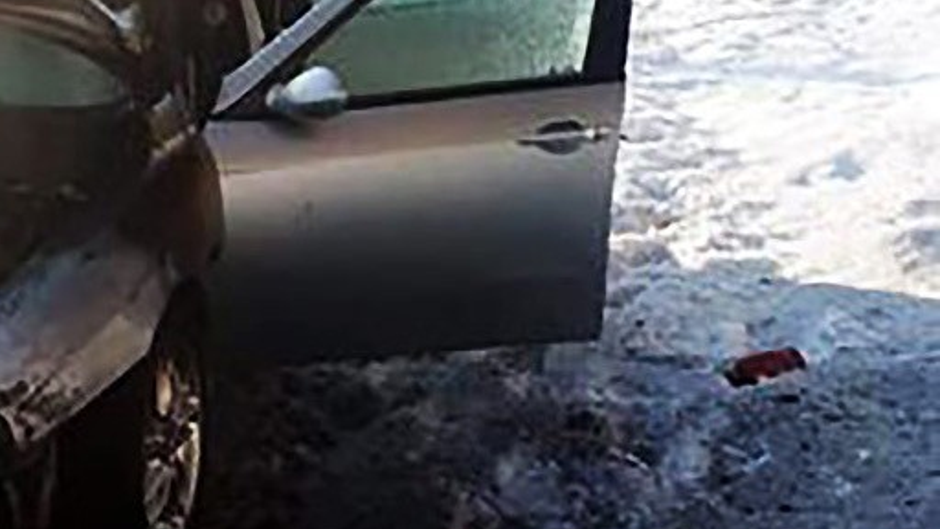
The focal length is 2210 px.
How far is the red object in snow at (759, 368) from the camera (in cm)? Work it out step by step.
Edge pixels: (725, 379), (802, 353)
Physical size ≈ 22.8 cm
Size in the image = √((802 - 725)² + (379 - 353)²) = 81 px
Distance from the camera = focal length · physical size / size in the image = 2210 · 22.8 / 81 = 622.1 cm
